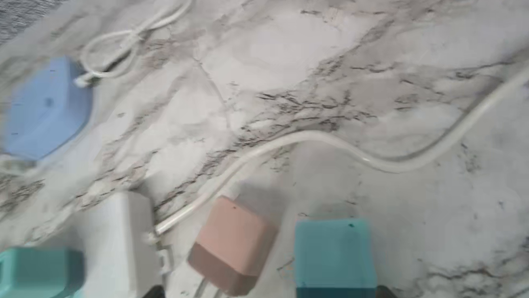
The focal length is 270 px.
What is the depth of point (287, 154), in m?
0.208
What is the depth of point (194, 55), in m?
0.291
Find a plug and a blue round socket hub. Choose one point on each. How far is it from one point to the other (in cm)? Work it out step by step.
Plug: pixel (233, 244), depth ≈ 16.8 cm
Blue round socket hub: pixel (49, 111), depth ≈ 29.7 cm
Gap in the image plane ≈ 23.9 cm
Depth gap = 29.7 − 16.8 = 12.9 cm
Straight-line distance = √(gap in the image plane² + depth gap²) = √(23.9² + 12.9²) = 27.2 cm
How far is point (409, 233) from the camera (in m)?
0.160
